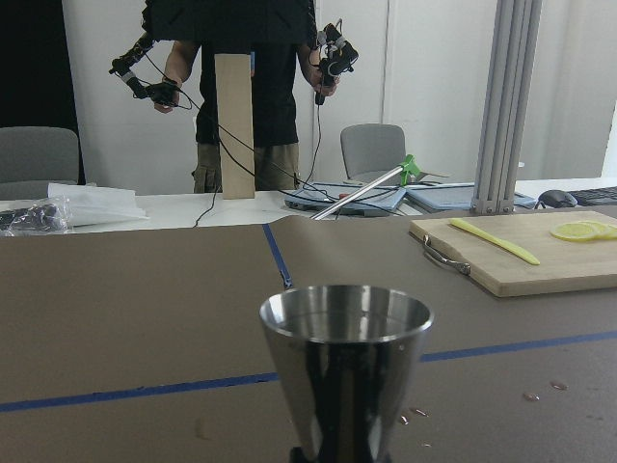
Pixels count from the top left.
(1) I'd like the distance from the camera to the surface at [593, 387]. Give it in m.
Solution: The camera is 0.332m from the surface at [593, 387].
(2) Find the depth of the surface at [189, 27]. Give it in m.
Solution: The depth is 1.157m.
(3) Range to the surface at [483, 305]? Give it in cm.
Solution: I'd say 45.7cm.
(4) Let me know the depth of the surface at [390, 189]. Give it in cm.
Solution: About 128.0cm.
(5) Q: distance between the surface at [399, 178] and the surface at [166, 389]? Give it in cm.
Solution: They're about 115.4cm apart.
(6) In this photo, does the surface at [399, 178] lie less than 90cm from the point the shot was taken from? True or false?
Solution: False
